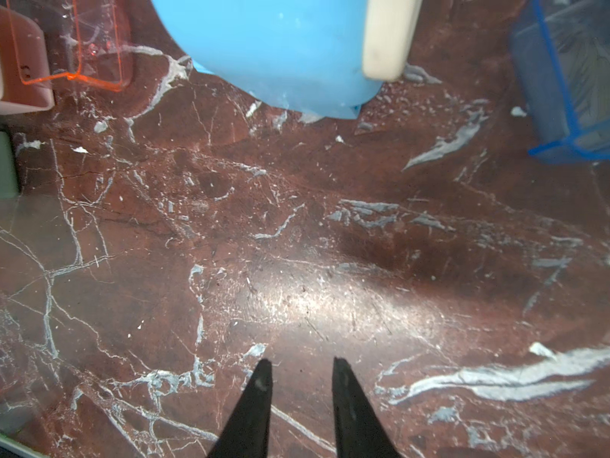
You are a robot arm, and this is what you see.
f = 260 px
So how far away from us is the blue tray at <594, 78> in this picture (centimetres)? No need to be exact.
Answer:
About 10 cm.
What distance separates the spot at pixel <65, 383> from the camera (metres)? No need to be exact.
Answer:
About 0.24 m.
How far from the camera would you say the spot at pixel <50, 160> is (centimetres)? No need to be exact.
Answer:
About 20 cm.
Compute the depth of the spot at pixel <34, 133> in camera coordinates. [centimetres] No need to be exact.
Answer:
About 20 cm.
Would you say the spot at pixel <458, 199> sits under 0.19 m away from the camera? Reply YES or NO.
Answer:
YES.
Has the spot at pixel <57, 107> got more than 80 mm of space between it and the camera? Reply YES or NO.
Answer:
YES.
